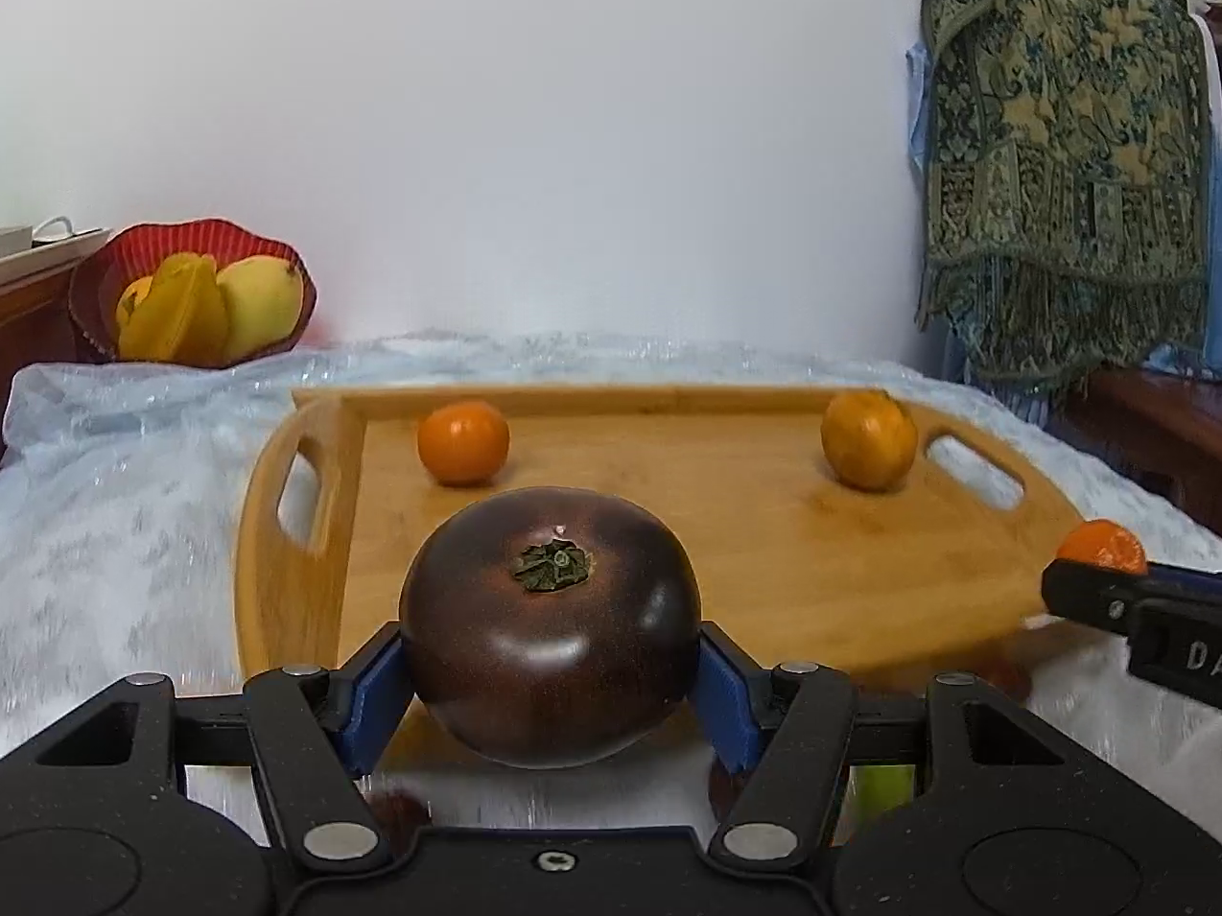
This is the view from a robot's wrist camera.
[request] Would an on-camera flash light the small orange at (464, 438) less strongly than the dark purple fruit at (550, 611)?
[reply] yes
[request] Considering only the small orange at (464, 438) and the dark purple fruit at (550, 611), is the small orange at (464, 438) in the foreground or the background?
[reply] the background
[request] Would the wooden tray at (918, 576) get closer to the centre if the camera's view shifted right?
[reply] yes
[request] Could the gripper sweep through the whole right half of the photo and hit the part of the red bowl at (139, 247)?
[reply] no
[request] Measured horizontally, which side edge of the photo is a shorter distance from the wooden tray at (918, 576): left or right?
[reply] right
